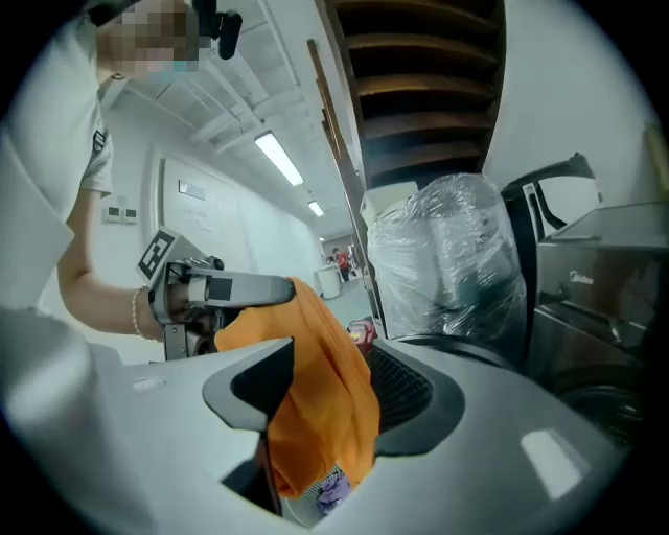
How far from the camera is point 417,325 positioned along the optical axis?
52.5 centimetres

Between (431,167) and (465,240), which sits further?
(431,167)

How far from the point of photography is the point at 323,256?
4598 millimetres

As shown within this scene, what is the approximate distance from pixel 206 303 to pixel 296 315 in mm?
85

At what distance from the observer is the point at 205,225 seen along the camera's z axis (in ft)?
3.52

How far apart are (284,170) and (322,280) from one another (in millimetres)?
2463

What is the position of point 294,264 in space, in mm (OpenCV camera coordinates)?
(-722, 17, 2873)

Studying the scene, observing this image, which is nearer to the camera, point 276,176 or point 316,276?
point 276,176

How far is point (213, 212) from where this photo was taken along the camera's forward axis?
1.19 meters

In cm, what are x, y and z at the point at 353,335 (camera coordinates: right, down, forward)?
(13.0, 45.5, 93.9)

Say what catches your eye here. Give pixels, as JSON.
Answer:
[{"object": "orange cloth", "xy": [320, 397]}, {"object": "purple cloth", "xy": [332, 489]}]

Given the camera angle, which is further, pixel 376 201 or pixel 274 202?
pixel 274 202

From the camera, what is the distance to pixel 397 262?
0.60m

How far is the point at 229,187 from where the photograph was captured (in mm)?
1480

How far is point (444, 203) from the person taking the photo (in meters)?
0.41

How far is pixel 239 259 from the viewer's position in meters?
1.45

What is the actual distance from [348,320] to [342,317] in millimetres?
217

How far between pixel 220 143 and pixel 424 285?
2237 mm
